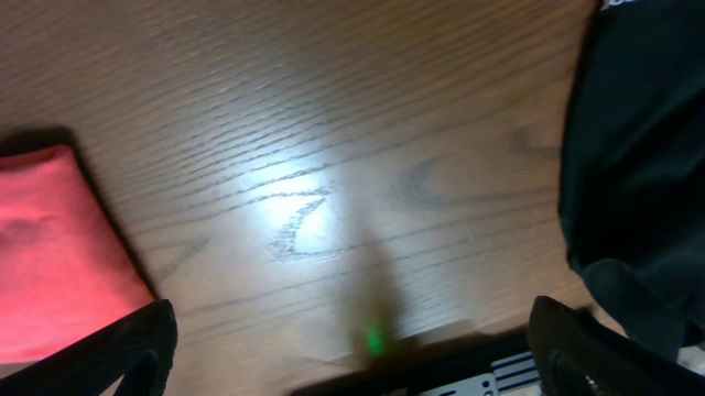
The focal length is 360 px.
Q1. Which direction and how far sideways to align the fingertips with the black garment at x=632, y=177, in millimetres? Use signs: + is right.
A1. 173

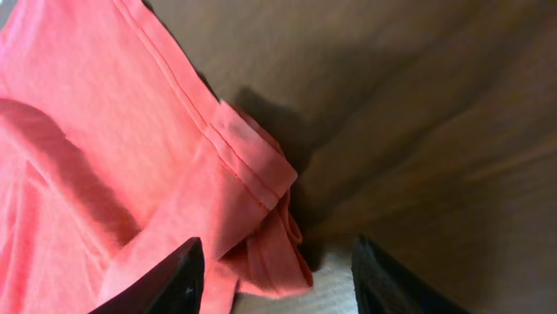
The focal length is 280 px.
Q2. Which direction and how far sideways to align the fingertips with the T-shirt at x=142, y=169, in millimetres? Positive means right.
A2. -83

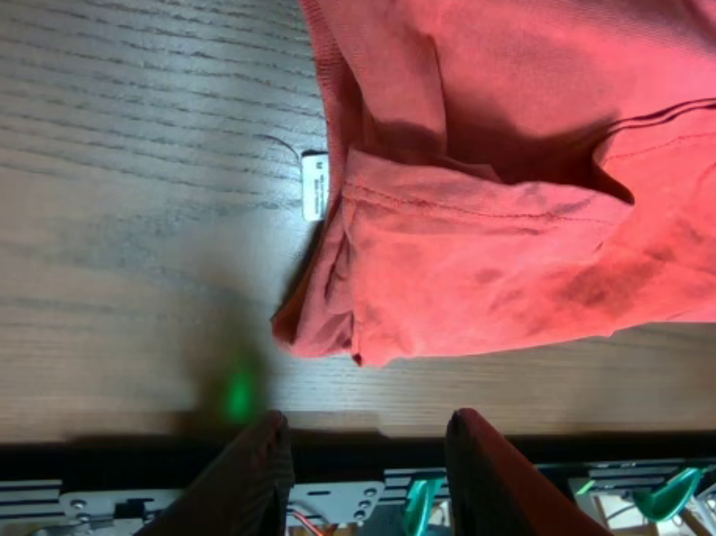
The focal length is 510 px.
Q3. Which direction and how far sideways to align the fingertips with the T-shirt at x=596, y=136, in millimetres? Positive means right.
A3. 85

